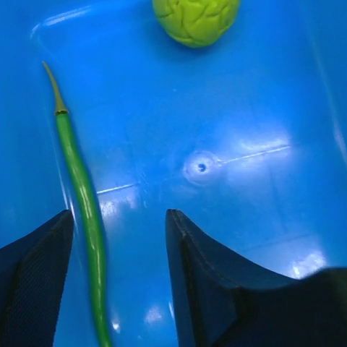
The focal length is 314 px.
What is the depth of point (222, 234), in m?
0.262
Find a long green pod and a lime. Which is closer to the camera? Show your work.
Long green pod: pixel (80, 174), depth: about 25.8 cm
Lime: pixel (195, 16), depth: about 22.0 cm
Compare the depths: 22.0 < 25.8
Closer: lime
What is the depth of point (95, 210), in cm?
25.9
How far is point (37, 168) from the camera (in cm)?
24.4
